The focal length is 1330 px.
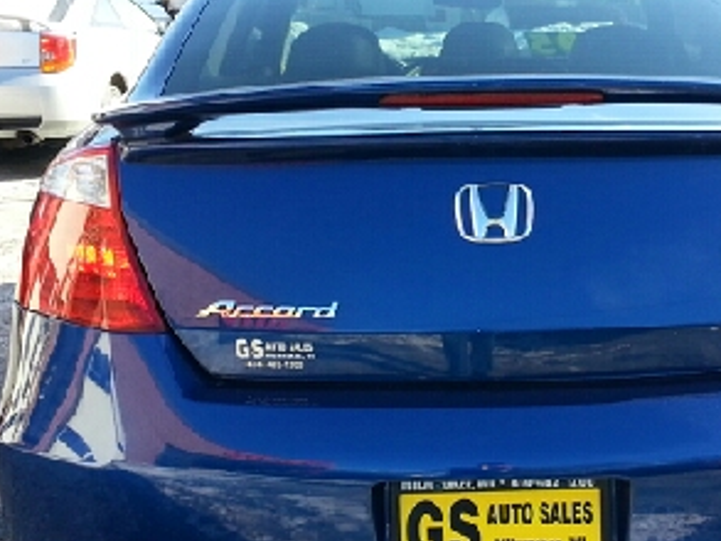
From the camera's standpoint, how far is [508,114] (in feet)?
7.34

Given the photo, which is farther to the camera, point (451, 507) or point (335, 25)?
point (335, 25)

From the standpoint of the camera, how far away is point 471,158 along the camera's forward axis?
215 centimetres

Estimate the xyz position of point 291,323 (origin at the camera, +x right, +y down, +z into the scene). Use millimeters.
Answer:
(-108, 84, 2127)

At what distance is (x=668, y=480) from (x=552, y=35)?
1292 mm

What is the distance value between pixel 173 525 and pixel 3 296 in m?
4.23

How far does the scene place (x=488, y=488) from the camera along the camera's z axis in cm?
205

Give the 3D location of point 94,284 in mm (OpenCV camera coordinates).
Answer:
(-438, 24, 2257)

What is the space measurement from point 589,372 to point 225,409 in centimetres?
58

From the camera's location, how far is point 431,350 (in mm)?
2104

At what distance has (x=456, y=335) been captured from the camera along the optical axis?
210 centimetres

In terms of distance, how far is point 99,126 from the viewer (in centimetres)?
243

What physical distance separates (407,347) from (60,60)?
25.3 feet

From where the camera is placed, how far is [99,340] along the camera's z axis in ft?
7.33

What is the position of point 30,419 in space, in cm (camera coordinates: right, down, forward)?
(-56, 25, 230)

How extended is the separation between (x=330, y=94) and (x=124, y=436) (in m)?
0.68

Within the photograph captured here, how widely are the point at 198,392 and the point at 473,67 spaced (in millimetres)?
1093

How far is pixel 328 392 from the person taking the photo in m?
2.13

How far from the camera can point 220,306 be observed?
2.16 metres

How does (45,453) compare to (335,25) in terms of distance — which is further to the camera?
(335,25)
